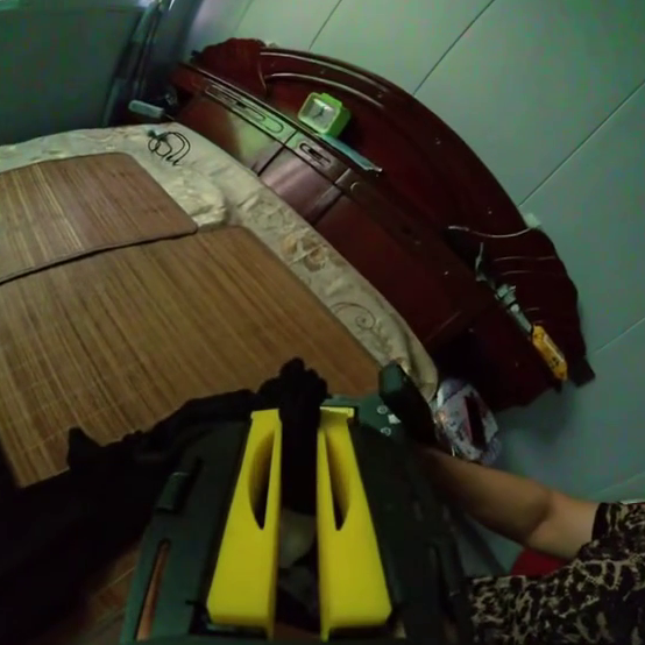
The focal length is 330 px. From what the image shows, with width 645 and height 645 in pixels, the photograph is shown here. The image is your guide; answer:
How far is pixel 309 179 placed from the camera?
4.995 ft

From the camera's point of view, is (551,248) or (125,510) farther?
(551,248)

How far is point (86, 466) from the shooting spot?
48.3 cm

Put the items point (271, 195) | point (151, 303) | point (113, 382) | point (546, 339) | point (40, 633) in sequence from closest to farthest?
1. point (40, 633)
2. point (113, 382)
3. point (151, 303)
4. point (546, 339)
5. point (271, 195)

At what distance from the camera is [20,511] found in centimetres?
35.1

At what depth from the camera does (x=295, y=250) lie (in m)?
1.401

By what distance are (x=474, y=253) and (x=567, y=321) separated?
494 millimetres

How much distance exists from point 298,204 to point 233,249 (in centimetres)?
46.6

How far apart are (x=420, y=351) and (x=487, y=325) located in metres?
0.301

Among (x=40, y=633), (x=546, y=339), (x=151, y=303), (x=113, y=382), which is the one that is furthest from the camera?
(x=546, y=339)

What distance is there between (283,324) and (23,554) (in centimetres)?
93.3

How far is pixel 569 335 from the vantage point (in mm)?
1216

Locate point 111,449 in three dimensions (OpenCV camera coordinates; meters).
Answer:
(-0.420, 0.228, 0.529)

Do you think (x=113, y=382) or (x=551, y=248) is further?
(x=551, y=248)

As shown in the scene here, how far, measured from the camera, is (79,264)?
2.748ft

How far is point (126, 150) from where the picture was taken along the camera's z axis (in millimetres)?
1464

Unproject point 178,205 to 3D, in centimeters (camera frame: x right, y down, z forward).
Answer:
(-57.9, -51.9, 129.5)

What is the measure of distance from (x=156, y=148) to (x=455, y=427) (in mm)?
1982

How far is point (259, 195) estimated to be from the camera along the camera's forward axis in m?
1.517

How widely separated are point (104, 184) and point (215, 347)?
96.3cm

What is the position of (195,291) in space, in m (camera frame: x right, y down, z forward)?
(-0.391, -0.110, 0.994)

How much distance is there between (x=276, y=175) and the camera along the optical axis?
159.0 cm
